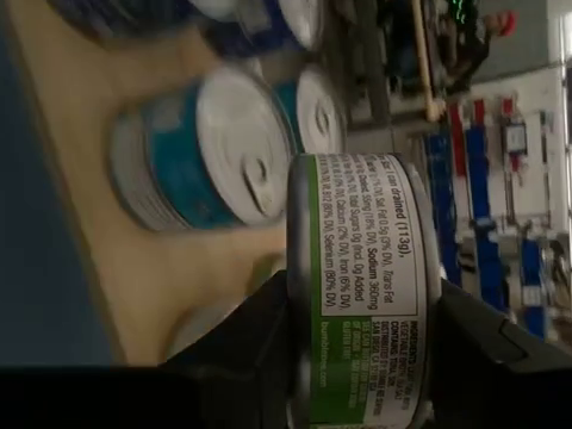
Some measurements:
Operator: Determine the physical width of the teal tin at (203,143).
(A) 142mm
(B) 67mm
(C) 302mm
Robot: B
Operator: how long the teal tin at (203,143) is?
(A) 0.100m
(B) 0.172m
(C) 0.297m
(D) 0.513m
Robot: A
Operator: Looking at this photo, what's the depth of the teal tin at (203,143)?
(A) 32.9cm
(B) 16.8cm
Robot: B
